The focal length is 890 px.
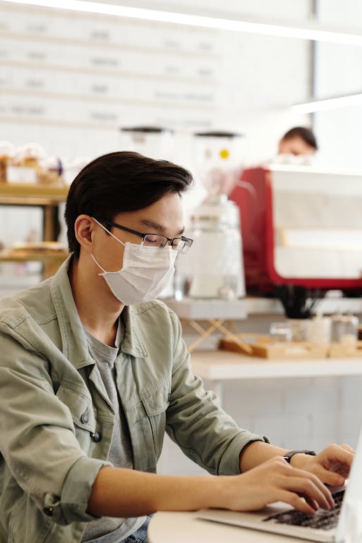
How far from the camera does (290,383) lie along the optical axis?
382cm

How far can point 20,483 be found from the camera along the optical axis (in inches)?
58.3

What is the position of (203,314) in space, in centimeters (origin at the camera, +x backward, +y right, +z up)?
(-328, 8, -16)

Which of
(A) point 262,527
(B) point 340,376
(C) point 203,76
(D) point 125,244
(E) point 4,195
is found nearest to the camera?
(A) point 262,527

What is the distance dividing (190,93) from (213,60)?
0.30m

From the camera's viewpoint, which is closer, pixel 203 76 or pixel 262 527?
pixel 262 527

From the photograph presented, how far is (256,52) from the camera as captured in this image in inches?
238

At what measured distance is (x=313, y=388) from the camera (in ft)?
12.7

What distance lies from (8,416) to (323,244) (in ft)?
8.06

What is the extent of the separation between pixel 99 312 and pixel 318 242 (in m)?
2.12

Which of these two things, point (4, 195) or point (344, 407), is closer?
point (4, 195)

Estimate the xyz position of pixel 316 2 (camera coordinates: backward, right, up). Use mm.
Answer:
(-6184, 949, 1884)

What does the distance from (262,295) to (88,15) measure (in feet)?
8.34

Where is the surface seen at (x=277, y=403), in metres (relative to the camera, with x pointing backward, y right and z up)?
(-3.80, 0.41, -0.56)

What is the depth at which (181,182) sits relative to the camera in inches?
67.2

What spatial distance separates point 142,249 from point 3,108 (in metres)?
3.76

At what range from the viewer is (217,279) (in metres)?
3.43

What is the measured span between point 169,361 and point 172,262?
0.22 metres

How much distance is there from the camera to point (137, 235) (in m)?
1.74

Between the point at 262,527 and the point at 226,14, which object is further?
the point at 226,14

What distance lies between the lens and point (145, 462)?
70.7 inches

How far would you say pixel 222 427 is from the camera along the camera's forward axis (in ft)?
6.09

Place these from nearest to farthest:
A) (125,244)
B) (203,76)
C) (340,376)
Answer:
(125,244) < (340,376) < (203,76)
